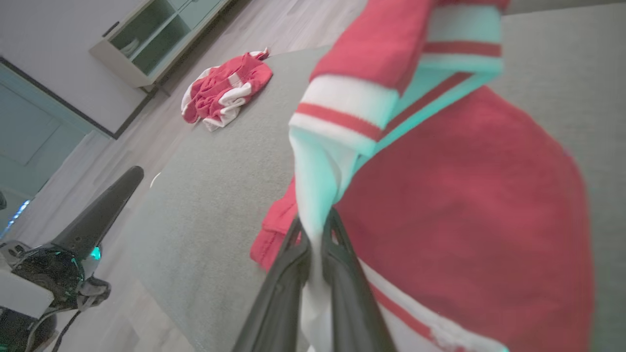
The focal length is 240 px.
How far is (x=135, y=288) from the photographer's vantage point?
0.904 m

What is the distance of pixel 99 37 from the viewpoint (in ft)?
5.430

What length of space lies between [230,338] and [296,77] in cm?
37.0

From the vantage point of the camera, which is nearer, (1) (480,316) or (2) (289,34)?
(1) (480,316)

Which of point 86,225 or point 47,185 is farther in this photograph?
point 47,185

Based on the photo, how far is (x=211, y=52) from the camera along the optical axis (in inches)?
78.52

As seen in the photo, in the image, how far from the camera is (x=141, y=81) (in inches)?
70.36

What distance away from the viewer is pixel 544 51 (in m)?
0.207

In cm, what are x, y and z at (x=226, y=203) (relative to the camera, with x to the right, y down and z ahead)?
(-11.2, 1.0, 30.9)

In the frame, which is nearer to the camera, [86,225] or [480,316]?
[480,316]

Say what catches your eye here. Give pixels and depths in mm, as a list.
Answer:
- pale cabinet (156,33): 1775 mm

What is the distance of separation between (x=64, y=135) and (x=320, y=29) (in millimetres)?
2819

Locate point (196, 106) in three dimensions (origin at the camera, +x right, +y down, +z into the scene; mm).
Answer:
(-211, -162, 433)

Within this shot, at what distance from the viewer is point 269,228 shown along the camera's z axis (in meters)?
0.221

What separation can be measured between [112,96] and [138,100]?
0.596 feet

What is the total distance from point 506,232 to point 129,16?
7.777 feet

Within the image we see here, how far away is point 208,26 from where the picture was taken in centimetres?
215.7

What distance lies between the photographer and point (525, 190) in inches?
5.51
